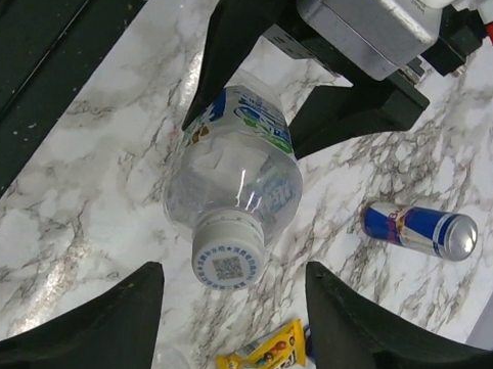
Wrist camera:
Q: If this camera image were flipped horizontally twice, which side of the yellow snack packet seen at (279, 350) would the marble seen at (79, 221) be on: left or right?
[a] right
[b] left
A: b
Q: Does hugging the left side of the frame give less or more clearance from the marble than hugging the right side?
[a] less
[b] more
A: a
